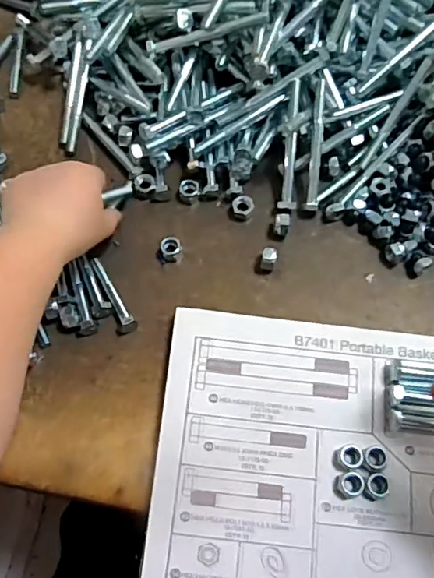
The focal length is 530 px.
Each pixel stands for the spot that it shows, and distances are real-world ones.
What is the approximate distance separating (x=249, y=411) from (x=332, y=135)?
265 millimetres

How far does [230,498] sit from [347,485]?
0.282ft

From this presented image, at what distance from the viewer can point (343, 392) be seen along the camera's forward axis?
1.315 feet

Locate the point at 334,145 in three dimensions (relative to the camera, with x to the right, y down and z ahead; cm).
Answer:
(10.6, -12.4, 49.4)

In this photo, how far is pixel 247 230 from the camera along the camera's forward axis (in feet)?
1.56

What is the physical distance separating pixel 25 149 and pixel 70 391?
0.790ft

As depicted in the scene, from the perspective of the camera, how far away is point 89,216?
0.40m

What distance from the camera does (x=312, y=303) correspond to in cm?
45.0

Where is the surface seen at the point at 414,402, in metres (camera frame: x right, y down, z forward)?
(0.147, 0.087, 0.383)

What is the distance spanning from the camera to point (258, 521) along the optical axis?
360mm

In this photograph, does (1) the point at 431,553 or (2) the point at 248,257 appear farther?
(2) the point at 248,257

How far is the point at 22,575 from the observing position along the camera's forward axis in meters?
0.98

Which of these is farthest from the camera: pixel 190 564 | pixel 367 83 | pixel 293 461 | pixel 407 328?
pixel 367 83

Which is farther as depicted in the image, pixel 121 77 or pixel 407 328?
pixel 121 77

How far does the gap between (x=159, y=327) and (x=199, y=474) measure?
0.417 ft

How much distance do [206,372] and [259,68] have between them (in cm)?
24.4

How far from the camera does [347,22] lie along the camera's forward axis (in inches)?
19.02

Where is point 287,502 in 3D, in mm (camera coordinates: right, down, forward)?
(51, 157, 365)

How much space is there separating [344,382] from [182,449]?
13.6 cm

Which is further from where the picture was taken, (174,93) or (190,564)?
(174,93)

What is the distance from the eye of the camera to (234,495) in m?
0.37

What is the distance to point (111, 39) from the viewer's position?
0.50 meters

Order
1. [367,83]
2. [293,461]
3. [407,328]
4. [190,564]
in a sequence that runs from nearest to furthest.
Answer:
[190,564]
[293,461]
[407,328]
[367,83]
